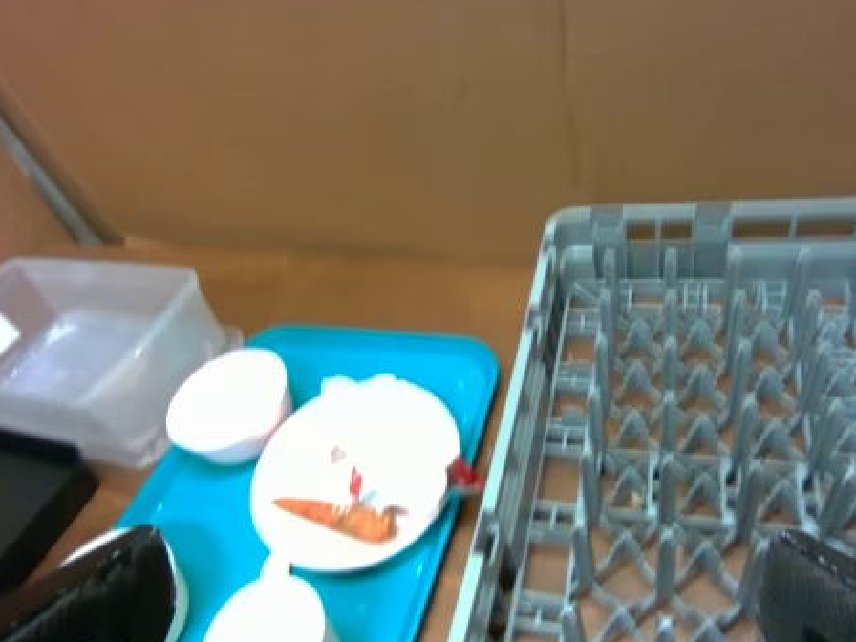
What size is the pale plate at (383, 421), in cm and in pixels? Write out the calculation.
Actual size ~ 18.0 cm
Edges: (297, 567), (411, 385)
Size in the image = sqrt((411 - 297)**2 + (567 - 385)**2) = 215 px
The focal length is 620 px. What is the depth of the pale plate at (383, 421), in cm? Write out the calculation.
Distance from the camera = focal length * actual size / size in the image = 620 * 18.0 / 215 = 51.9 cm
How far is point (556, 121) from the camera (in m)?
0.577
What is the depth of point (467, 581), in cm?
35.8
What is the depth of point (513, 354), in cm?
61.9
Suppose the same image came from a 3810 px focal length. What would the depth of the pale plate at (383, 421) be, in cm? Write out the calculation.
Distance from the camera = focal length * actual size / size in the image = 3810 * 18.0 / 215 = 319.0 cm
